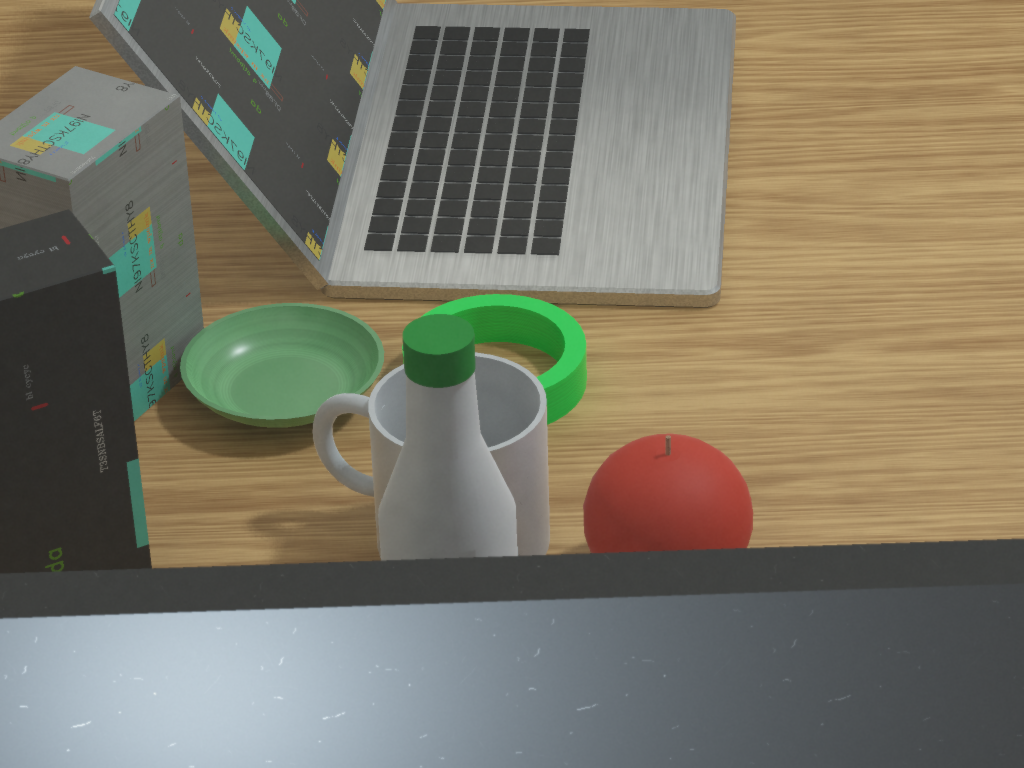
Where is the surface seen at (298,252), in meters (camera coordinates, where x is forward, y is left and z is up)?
(1.701, 0.119, 0.073)

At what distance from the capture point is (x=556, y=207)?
5.798 feet

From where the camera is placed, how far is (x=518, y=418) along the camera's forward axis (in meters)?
1.529

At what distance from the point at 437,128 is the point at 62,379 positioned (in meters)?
0.475

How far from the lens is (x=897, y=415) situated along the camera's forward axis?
1.614m

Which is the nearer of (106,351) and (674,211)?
(106,351)

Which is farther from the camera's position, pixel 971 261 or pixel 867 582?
pixel 971 261

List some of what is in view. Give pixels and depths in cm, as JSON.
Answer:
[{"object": "bowl", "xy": [280, 362], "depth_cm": 166.2}]

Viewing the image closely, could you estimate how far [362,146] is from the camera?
72.10 inches

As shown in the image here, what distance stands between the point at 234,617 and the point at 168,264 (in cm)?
78.8

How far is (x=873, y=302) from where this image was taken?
170.1 centimetres

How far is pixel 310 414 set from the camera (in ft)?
5.216

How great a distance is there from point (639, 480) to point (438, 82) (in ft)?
1.657

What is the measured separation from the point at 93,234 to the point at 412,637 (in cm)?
73.5

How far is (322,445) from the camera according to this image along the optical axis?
1.533 meters

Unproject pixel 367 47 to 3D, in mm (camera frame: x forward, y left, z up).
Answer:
(1905, 90, 209)

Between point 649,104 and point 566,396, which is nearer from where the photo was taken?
point 566,396

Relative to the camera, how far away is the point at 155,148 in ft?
5.158
